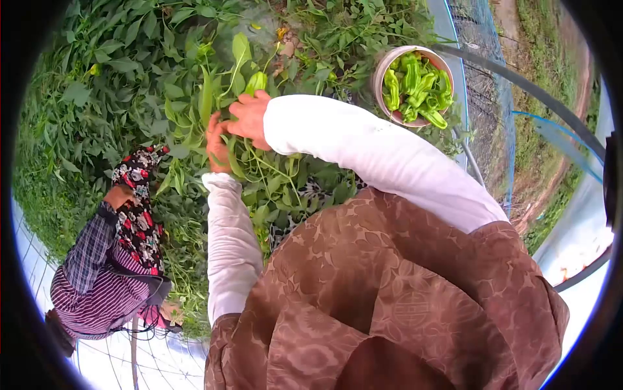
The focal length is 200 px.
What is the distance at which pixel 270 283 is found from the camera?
0.200 m

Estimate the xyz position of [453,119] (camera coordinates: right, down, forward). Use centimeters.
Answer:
(65.6, -30.4, 76.0)

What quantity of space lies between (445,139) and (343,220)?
3.481 feet

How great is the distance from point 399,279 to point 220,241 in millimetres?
305

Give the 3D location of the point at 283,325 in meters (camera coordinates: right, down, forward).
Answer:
(-0.021, 0.092, 0.103)

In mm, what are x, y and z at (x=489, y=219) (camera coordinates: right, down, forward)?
(165, 35, 134)

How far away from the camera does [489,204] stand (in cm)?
13.9

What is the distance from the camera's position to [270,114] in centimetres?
26.0

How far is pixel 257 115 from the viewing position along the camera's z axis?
11.35 inches

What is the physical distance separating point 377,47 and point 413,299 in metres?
0.772

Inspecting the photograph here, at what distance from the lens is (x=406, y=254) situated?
0.163 m

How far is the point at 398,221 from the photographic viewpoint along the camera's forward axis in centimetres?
19.3

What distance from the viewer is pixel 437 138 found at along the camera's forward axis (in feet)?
3.018

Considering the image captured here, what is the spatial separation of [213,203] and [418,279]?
0.362 metres

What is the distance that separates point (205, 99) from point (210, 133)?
0.336ft

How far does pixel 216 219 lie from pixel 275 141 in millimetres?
186

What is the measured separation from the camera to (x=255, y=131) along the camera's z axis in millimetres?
291

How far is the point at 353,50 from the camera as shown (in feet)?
2.542
